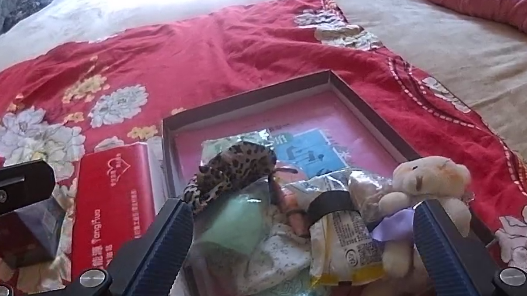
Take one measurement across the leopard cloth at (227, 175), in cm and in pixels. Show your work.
True size ≈ 3.1 cm
Edge pixels: (217, 155), (235, 189)
Size in pixels = sqrt((235 - 217)^2 + (189 - 155)^2) = 38 px
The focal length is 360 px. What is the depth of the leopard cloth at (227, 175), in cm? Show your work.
Distance from the camera = focal length * true size / size in pixels = 360 * 3.1 / 38 = 29.4 cm
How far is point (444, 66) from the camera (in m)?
0.515
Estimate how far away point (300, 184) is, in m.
0.276
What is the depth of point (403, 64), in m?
0.512
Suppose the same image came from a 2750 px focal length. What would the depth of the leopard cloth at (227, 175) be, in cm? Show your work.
Distance from the camera = focal length * true size / size in pixels = 2750 * 3.1 / 38 = 224.3 cm
